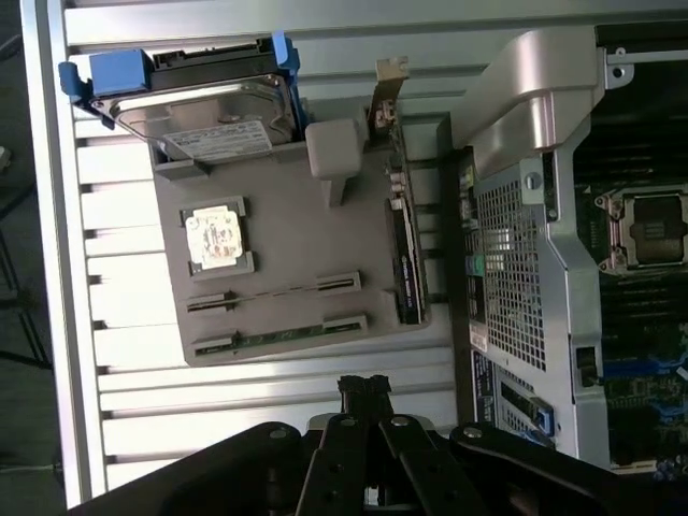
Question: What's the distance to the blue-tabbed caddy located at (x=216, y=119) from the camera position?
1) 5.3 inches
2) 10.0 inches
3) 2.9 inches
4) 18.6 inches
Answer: 2)

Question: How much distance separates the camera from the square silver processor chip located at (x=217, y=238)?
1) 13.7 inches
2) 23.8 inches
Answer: 1)

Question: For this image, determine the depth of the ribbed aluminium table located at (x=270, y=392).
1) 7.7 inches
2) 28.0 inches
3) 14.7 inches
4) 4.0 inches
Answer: 3)

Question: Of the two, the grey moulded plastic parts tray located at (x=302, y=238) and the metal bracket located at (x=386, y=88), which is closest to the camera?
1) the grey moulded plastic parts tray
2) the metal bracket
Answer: 2)

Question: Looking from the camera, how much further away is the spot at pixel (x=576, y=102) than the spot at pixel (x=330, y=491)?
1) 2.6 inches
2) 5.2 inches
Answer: 2)

